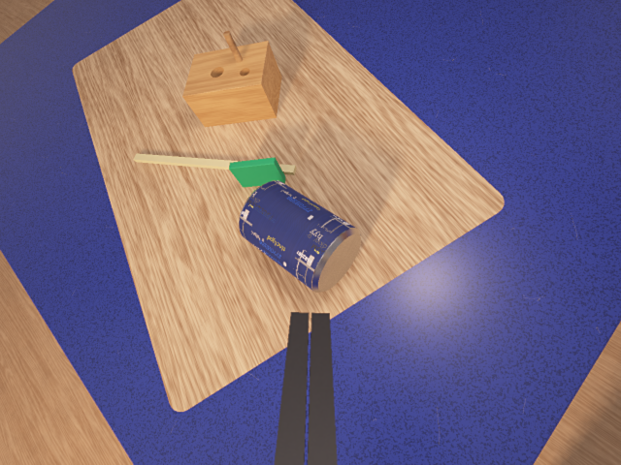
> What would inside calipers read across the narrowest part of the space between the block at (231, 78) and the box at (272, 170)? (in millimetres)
about 102 millimetres
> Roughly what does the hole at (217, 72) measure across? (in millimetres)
about 20 millimetres
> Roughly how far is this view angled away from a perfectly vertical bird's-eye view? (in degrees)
about 29 deg
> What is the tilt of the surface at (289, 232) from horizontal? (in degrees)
about 15 deg
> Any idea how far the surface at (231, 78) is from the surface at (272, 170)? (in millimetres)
about 145 millimetres
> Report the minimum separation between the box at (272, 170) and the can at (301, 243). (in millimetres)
about 31 millimetres
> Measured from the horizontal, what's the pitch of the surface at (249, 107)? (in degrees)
about 90 deg
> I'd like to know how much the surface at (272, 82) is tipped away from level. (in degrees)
about 90 deg
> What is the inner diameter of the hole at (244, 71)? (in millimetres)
about 14 millimetres
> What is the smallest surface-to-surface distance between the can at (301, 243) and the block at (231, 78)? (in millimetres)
about 144 millimetres
